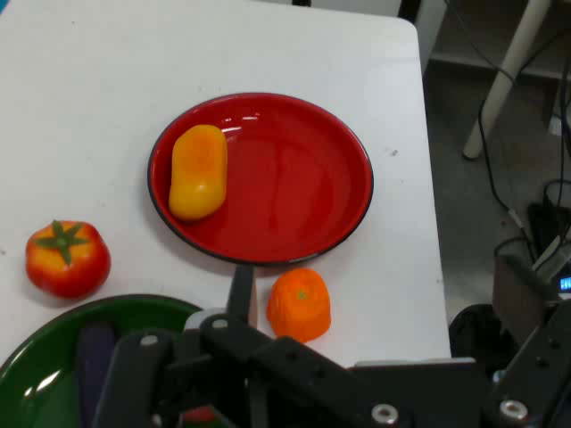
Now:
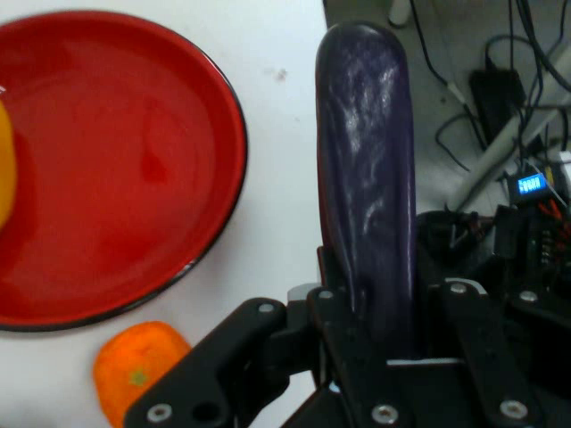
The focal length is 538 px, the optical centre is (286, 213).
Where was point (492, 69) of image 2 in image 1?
[548, 205]
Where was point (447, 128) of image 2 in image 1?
[505, 246]
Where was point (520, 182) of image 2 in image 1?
[562, 281]
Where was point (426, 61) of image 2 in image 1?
[491, 190]
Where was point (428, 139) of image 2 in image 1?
[488, 252]
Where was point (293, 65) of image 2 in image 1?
[404, 149]
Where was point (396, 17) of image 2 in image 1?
[469, 151]
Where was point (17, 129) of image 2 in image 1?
[228, 158]
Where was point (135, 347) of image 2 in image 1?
[301, 278]
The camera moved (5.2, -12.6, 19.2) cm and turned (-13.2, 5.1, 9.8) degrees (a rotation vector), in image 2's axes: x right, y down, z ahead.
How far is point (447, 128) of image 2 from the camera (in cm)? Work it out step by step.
In image 1: (505, 246)
Lens distortion: small
Corrected for the turn = (505, 246) rotated by (13.2, -5.1, -9.8) degrees = (447, 89)
Disparity in y = 89 − 128 = -39 px
Pixels from centre = 89 − 213 = -124 px
Depth = (focal length × move down − pixels from centre × move ahead) / disparity = (538 × (-12.6) − (-124) × 19.2) / (-39) = (-6778.8 − (-2380.8)) / (-39) = -4398 / (-39) = 112.8 cm
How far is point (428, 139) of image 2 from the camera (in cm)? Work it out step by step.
In image 1: (488, 252)
Lens distortion: small
Corrected for the turn = (488, 252) rotated by (13.2, -5.1, -9.8) degrees = (431, 98)
Disparity in y = 98 − 139 = -41 px
Pixels from centre = 98 − 213 = -115 px
Depth = (focal length × move down − pixels from centre × move ahead) / disparity = (538 × (-12.6) − (-115) × 19.2) / (-41) = (-6778.8 − (-2208)) / (-41) = -4570.8 / (-41) = 111.5 cm
